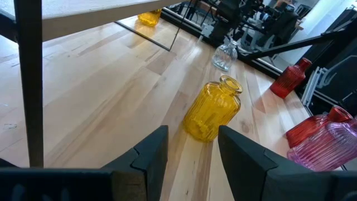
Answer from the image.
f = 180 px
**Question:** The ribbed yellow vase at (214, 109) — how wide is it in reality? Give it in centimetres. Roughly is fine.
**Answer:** 6 cm

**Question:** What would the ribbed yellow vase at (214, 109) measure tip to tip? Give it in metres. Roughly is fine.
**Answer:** 0.10 m

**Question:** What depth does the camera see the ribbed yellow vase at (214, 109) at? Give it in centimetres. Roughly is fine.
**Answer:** 25 cm

